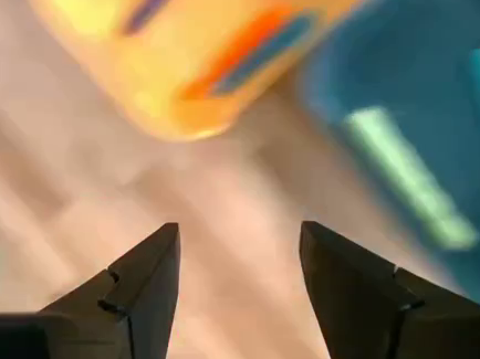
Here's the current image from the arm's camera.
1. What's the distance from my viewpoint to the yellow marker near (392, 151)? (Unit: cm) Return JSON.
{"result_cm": 24.7}
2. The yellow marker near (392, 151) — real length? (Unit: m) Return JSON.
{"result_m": 0.122}
